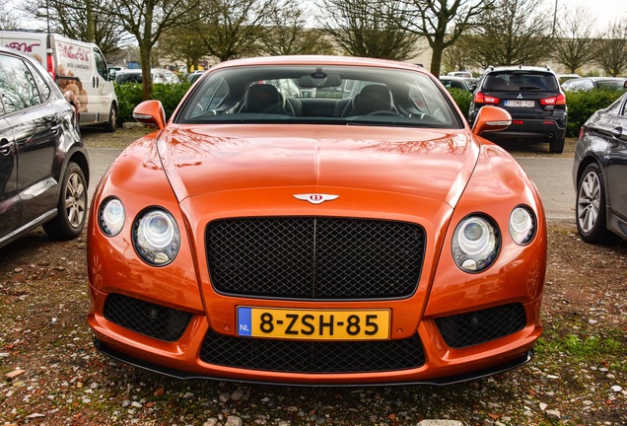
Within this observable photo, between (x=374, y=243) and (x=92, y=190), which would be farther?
(x=92, y=190)

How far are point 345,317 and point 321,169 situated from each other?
691 millimetres

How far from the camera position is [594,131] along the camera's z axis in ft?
19.1

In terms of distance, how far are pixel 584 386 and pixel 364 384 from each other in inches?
48.3

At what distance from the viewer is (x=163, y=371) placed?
258 cm

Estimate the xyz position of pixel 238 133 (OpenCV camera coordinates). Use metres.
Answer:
(-0.41, -0.43, 3.50)

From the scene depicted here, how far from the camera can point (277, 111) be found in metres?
4.01

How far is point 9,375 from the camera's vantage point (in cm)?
305

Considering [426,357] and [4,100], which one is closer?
[426,357]

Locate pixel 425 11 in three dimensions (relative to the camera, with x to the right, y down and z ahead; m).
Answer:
(3.75, -6.75, 21.66)

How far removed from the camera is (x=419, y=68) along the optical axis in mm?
4668

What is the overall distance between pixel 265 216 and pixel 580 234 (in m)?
4.36

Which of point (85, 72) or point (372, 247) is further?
point (85, 72)

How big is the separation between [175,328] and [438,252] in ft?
3.54

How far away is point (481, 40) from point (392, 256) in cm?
3210

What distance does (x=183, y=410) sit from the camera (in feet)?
9.03

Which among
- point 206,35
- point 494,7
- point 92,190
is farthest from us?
point 206,35

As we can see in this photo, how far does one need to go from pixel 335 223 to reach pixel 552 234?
418 centimetres

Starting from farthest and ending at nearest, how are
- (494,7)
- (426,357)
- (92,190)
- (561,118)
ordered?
(494,7)
(561,118)
(92,190)
(426,357)

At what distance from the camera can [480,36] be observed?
106 ft

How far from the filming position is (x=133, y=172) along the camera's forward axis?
116 inches

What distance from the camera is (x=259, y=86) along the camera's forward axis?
4.15m

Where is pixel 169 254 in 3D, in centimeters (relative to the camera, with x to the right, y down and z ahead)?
(-57, 17, 256)
